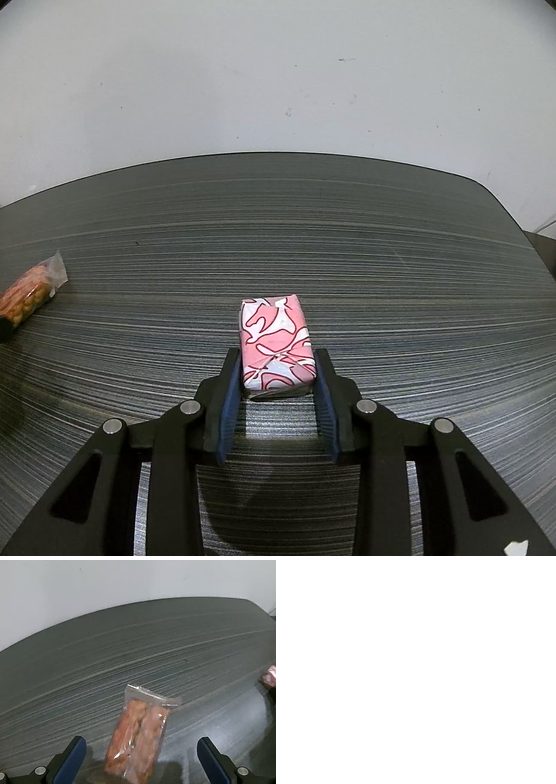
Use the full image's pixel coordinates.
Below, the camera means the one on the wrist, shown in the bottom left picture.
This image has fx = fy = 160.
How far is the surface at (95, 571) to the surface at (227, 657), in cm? 24.2 cm.
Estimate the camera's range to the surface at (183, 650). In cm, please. 19.7 cm.
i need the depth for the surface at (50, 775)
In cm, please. 5.8 cm.
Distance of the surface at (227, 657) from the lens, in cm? 19.2 cm.
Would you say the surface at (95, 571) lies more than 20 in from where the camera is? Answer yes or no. No.
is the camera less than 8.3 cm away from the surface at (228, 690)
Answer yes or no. No.
